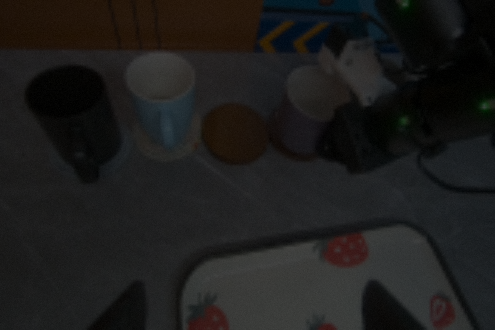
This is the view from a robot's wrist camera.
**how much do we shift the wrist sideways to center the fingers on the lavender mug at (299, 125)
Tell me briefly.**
From here, 2.4 inches right.

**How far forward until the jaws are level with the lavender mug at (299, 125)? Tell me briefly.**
About 10.3 inches, forward only.

